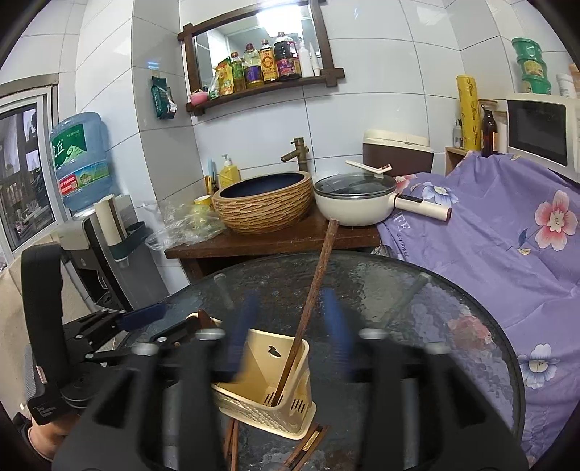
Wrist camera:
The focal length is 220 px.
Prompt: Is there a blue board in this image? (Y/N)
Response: N.

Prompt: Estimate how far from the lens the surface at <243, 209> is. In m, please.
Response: 0.701 m.

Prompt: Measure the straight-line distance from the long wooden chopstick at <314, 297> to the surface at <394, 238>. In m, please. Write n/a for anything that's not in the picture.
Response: 0.543 m.

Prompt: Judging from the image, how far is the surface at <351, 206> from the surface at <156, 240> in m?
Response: 0.739 m.

